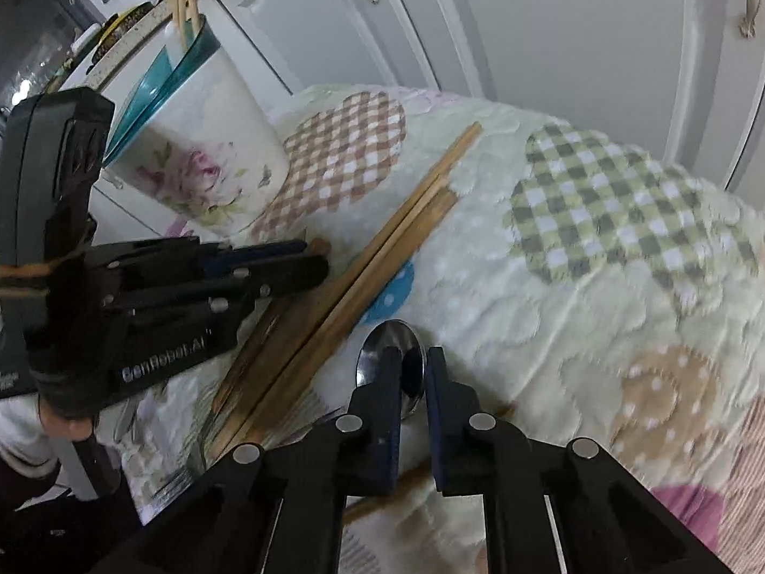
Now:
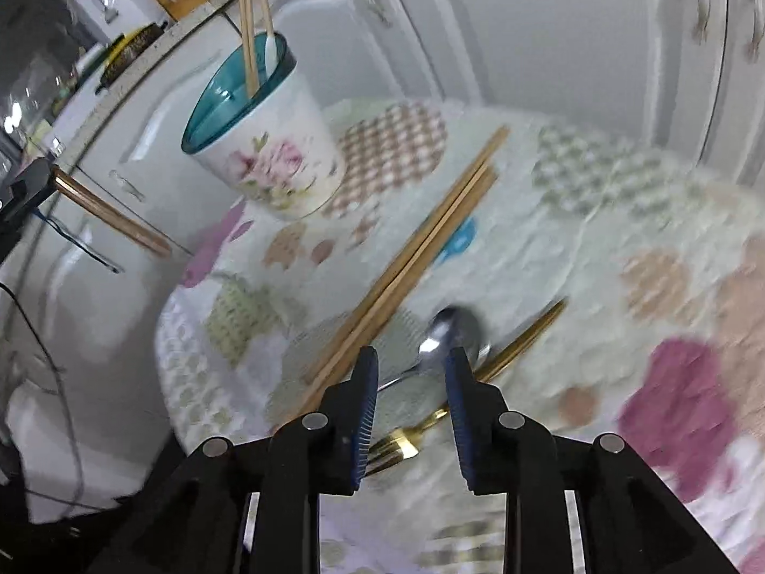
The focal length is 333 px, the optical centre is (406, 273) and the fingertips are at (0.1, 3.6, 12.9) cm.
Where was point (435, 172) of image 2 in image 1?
[381, 187]
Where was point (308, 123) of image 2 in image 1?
[228, 125]
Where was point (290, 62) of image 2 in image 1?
[206, 51]
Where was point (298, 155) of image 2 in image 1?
[213, 166]
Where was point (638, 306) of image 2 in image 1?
[633, 434]
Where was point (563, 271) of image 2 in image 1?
[529, 367]
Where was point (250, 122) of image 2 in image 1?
[150, 131]
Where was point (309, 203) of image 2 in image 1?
[240, 219]
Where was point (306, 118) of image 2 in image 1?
[224, 119]
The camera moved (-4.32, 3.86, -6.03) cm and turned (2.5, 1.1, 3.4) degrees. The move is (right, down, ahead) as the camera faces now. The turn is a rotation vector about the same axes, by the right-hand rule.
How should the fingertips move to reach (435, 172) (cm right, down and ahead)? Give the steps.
Same point in image 1: (381, 187)
Lens distortion: small
With the camera's turn undone = (381, 187) rotated by (-2.5, -1.1, -3.4) degrees = (370, 204)
Disparity in x = 370 − 435 = -65 px
Pixels from centre = 370 − 406 = -36 px
Depth = (focal length × move right − pixels from centre × move ahead) / disparity = (333 × (-4.32) − (-36) × (-6.03)) / (-65) = (-1438.56 − 217.08) / (-65) = -1655.64 / (-65) = 25.5 cm
Right of the camera ≈ 2.4 cm
Down from the camera ≈ -8.1 cm
Offset = (right, down, depth) − fingertips = (2.4, -8.1, 25.5) − (0.1, 3.6, 12.9) = (2.3, -11.7, 12.6) cm
Would the fingertips close on that exact spot? no
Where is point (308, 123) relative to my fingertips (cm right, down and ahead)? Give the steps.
Same point in image 1: (228, 125)
Lens distortion: too large to triangulate
Depth by eye ≈ 23.0 cm
Right of the camera ≈ -7.5 cm
Down from the camera ≈ -11.6 cm
Offset = (right, down, depth) − fingertips = (-7.5, -11.6, 23.0) − (0.1, 3.6, 12.9) = (-7.6, -15.2, 10.1) cm
Would the fingertips close on that exact spot? no
